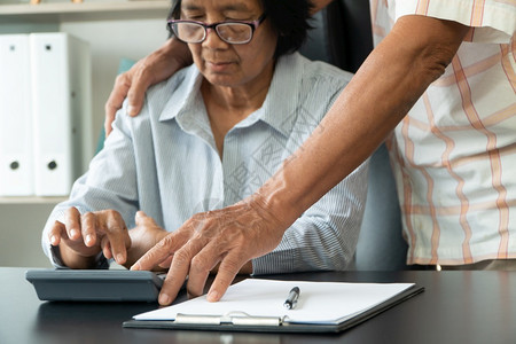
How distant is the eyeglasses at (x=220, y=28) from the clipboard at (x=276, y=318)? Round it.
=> 0.7 metres
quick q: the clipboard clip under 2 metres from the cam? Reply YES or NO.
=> YES
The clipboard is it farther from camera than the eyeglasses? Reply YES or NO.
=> NO
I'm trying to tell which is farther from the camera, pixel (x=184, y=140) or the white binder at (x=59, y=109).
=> the white binder at (x=59, y=109)
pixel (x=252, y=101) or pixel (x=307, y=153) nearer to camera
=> pixel (x=307, y=153)
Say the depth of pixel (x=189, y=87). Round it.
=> 1.8 metres
